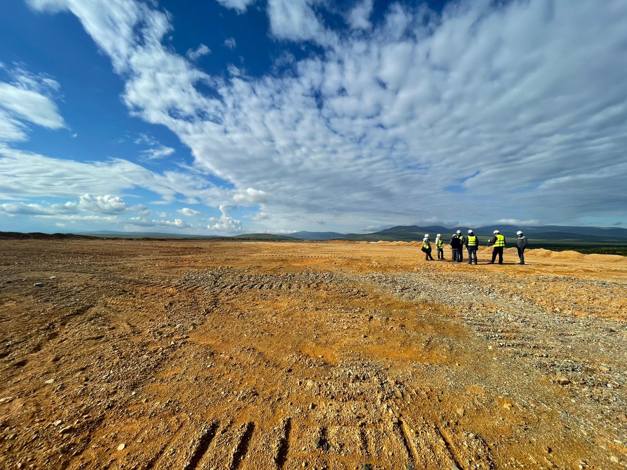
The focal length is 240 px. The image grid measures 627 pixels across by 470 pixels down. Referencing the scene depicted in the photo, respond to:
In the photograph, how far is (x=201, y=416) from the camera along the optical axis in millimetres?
3619

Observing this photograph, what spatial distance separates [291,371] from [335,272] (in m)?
9.92

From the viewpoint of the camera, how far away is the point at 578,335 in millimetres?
6137

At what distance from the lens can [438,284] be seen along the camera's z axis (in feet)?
37.3

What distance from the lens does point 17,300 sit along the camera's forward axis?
7871mm

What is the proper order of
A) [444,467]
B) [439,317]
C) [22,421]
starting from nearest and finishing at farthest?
[444,467], [22,421], [439,317]

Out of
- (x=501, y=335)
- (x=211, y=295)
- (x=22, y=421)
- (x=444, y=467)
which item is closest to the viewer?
(x=444, y=467)

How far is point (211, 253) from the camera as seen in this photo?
26.4 m

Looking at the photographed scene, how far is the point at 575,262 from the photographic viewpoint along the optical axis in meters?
20.3

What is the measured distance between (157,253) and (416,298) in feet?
80.7

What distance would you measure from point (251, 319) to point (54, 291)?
7.86 metres

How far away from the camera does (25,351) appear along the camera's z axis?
520 centimetres

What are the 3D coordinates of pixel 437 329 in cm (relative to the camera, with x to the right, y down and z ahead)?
(336, 257, 662)

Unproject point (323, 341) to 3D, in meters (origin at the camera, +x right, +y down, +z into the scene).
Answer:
(0.23, 2.61, 5.96)

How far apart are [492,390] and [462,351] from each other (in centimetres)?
130

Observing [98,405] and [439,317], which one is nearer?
[98,405]

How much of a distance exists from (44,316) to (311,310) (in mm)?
7587

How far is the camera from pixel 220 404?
3828 mm

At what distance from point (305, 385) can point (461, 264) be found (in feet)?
54.7

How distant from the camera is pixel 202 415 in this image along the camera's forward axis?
3.63 meters

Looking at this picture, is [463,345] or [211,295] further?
[211,295]

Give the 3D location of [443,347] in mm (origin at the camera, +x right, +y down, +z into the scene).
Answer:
(3019, 2618, 5672)

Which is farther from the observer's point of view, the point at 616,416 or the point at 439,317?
the point at 439,317
